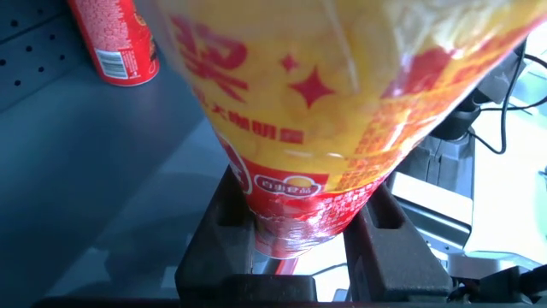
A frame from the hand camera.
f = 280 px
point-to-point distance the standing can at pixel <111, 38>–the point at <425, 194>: 463 millimeters
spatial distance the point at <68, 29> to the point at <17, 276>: 229 millimeters
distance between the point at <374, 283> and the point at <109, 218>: 211 millimeters
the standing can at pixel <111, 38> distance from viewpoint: 258 millimeters
